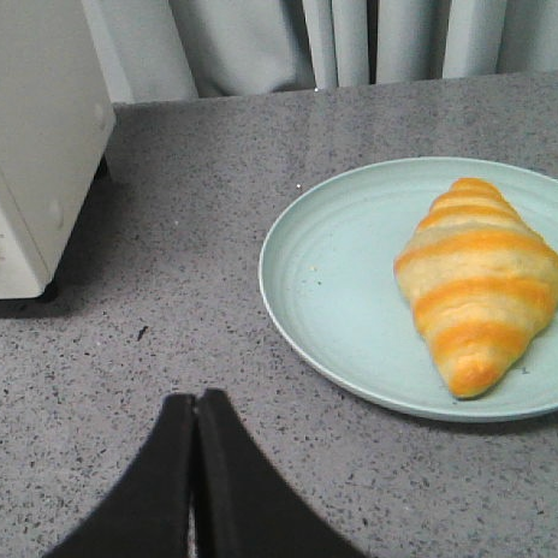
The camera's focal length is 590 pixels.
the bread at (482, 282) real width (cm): 7.6
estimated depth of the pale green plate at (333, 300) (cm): 34.6
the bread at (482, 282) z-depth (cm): 28.5
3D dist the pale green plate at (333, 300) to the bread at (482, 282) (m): 0.085
